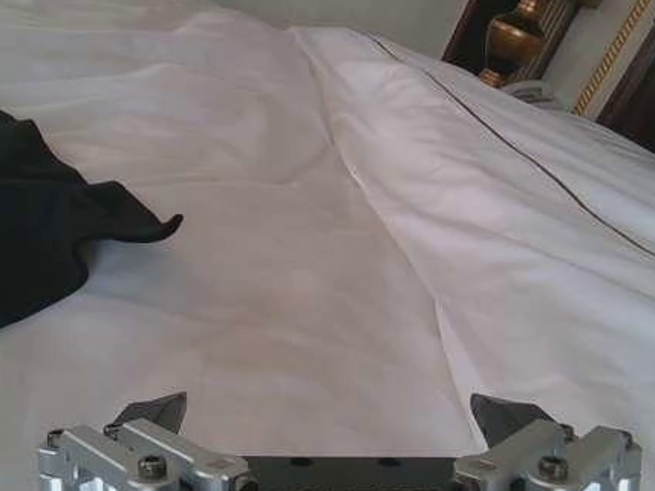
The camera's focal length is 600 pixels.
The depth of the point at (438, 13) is 344.6 cm.
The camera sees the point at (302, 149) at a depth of 64.2 cm.
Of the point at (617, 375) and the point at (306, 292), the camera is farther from the point at (306, 292).
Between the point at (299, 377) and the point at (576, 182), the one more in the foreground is the point at (299, 377).
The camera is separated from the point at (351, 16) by 339.7 cm.
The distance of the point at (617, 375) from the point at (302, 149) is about 41.9 cm.
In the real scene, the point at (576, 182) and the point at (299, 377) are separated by 36.6 cm, point to point.
